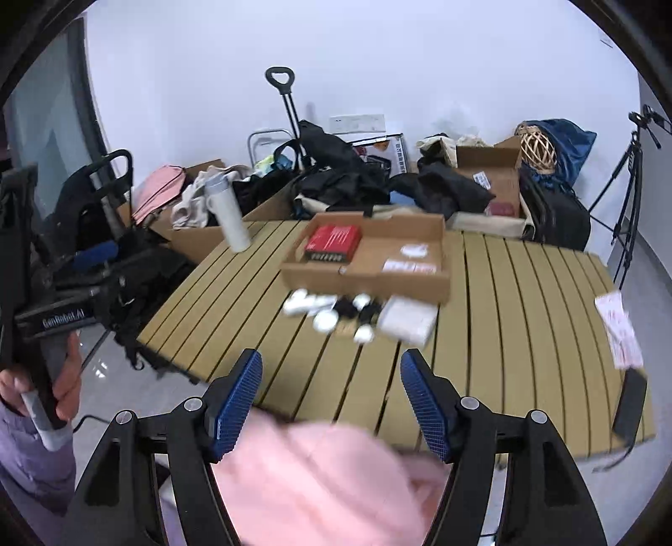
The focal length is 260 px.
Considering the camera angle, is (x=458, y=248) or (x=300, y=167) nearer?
(x=458, y=248)

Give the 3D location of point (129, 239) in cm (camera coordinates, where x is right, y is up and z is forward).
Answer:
(-85.6, 19.6, 83.9)

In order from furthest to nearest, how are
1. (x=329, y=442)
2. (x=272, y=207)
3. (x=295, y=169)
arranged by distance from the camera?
1. (x=295, y=169)
2. (x=272, y=207)
3. (x=329, y=442)

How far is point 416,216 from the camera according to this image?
552 millimetres

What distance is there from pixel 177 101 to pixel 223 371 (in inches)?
66.08

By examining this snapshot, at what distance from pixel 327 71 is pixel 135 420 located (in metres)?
1.271

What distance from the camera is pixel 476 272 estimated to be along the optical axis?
483mm

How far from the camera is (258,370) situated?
4.53 inches

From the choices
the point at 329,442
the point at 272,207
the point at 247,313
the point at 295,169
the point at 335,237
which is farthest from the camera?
the point at 295,169

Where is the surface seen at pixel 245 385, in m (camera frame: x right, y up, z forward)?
(-0.035, -0.041, 0.098)

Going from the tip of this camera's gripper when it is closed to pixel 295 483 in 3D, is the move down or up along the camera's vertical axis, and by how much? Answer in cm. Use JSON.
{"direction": "down", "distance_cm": 15.4}

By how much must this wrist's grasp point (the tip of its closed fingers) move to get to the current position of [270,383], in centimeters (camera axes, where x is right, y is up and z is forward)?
(-9.8, -11.9, 25.4)

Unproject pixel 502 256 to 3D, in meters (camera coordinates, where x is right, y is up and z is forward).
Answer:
(0.399, 0.066, 0.503)

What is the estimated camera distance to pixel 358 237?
0.610 meters

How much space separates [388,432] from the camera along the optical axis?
0.296 m

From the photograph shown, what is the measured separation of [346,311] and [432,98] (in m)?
0.951

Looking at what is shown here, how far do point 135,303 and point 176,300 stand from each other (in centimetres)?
46.4

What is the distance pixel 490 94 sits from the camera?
66.1 cm

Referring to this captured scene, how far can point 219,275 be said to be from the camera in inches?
24.87

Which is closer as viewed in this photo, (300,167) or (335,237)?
(335,237)

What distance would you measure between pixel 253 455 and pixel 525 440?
24.5cm

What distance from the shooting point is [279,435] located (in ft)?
0.818

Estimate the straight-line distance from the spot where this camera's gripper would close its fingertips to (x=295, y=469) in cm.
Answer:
16.6

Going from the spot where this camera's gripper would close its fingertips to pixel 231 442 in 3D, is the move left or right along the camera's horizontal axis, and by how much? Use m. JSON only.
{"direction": "left", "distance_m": 0.037}

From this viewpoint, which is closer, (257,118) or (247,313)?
(247,313)

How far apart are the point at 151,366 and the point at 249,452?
1.131 m

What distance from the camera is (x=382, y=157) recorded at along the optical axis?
970 mm
